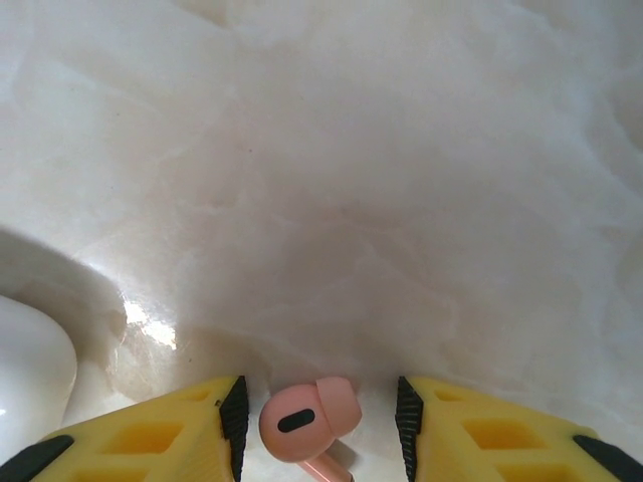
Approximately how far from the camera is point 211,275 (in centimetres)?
8.6

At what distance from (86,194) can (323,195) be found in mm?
49

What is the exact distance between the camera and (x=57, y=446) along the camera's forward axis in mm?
60

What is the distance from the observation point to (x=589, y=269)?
85 millimetres

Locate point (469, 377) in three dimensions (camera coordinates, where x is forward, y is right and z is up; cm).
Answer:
(9.2, 3.5, -3.1)

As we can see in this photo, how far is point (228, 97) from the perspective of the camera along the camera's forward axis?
77 millimetres

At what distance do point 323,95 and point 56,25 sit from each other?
0.171 feet

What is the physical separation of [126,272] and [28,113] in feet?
0.12

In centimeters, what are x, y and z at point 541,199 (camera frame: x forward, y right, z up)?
(8.2, 4.6, 1.0)

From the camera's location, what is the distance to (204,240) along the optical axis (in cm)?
8.4

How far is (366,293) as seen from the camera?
8.7 cm

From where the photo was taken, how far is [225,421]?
7.5 cm

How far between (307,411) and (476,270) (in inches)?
1.88

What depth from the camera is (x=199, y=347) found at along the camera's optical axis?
0.09 metres
